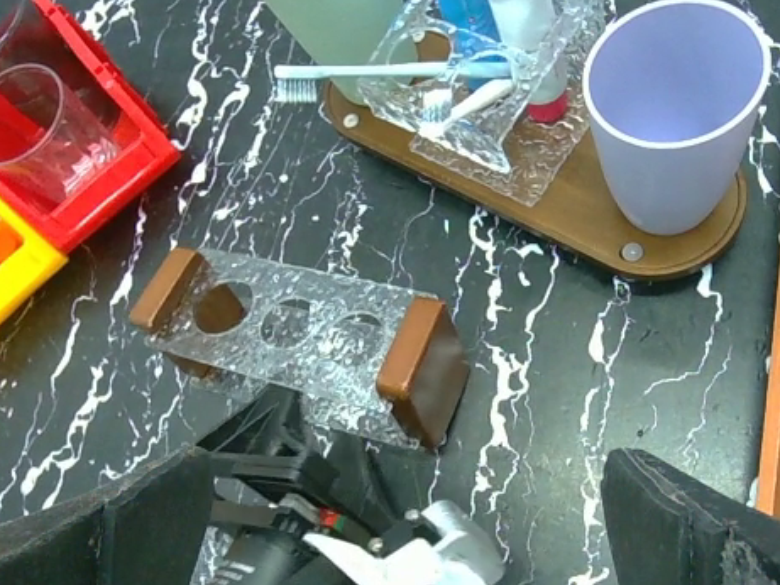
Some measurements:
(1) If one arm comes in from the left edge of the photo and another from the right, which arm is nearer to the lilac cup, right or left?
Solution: right
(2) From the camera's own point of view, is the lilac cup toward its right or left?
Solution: right
